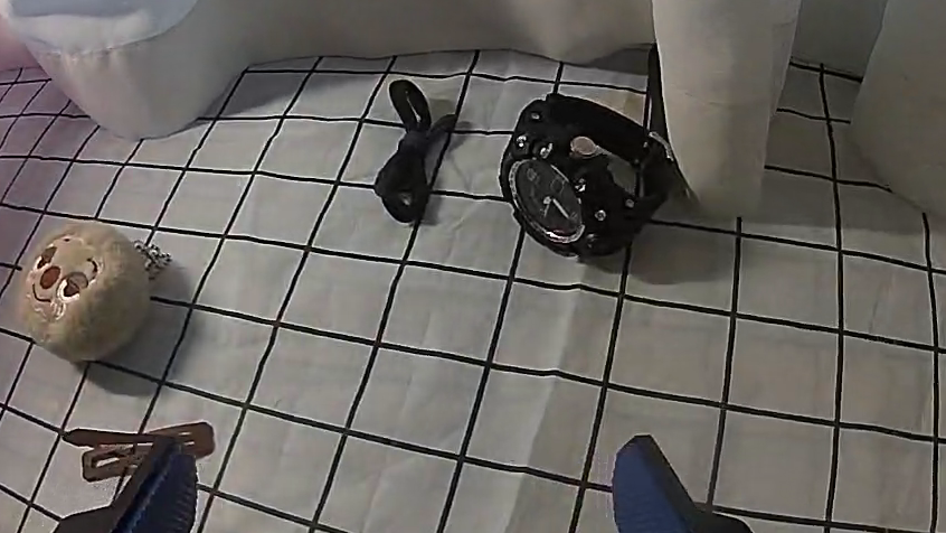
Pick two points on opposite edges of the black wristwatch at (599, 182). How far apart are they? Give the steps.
Real size ≈ 6.6 cm
Edge pixels: (568, 95), (624, 250)
Size in pixels = √((624 - 568)² + (250 - 95)²) = 165 px
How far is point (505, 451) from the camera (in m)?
0.246
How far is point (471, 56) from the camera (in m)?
0.358
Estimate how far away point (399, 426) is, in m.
0.261
